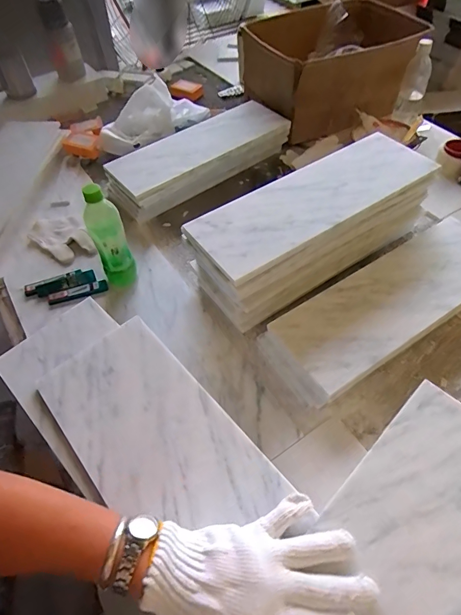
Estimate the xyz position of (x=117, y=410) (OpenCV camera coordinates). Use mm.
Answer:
(-133, 121, 455)

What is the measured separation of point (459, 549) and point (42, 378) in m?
0.475

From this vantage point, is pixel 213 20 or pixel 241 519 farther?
pixel 213 20

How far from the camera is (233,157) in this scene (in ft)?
3.073

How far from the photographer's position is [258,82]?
3.529ft

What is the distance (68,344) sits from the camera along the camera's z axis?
1.643 feet

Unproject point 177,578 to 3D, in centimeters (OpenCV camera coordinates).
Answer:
(-4.2, 21.3, 30.5)

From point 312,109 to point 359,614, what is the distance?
3.378 feet

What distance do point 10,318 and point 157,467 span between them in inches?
20.72

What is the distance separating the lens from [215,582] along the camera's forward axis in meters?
0.306

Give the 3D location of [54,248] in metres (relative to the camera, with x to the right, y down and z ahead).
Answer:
(-0.386, -0.130, 0.850)

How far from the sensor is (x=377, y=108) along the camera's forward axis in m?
1.045

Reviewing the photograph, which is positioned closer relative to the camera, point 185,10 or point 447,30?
point 185,10

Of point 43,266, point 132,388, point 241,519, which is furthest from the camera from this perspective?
point 43,266

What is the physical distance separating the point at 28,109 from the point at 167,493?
127.5 cm

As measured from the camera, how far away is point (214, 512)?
0.379m

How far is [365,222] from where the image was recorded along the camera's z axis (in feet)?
2.259

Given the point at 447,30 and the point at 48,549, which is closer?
the point at 48,549

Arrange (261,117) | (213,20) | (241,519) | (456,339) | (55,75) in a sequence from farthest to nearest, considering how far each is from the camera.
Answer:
(213,20)
(55,75)
(261,117)
(456,339)
(241,519)

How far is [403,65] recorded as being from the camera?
95.6 centimetres

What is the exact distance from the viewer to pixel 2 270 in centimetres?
83.1

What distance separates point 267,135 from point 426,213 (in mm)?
422

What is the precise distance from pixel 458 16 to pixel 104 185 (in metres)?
2.228
